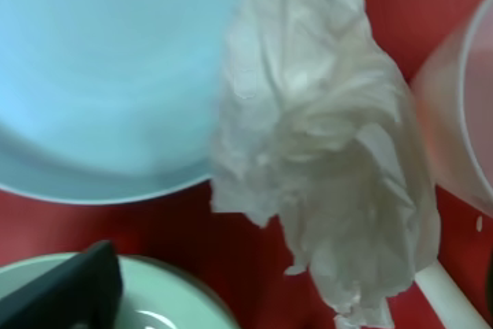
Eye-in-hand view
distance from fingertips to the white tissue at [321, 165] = 0.03m.
